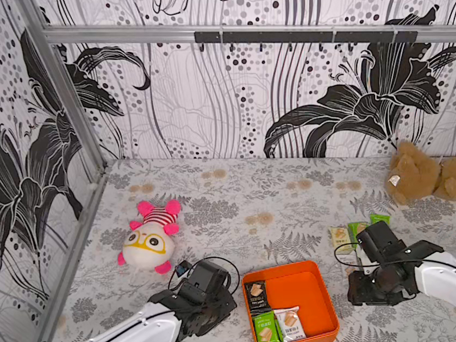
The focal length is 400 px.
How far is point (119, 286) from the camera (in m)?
0.977
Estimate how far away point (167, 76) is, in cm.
104.8
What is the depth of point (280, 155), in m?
1.262
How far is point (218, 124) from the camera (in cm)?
117.5
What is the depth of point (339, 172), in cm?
121.1
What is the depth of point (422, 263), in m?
0.621
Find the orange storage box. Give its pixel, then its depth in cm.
(293, 308), 90.3 cm
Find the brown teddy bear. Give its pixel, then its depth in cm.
(413, 175), 107.0 cm
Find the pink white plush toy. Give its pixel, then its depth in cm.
(149, 243), 96.0 cm
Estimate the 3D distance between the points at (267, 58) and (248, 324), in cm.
65.2
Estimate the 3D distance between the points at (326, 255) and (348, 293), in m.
0.161
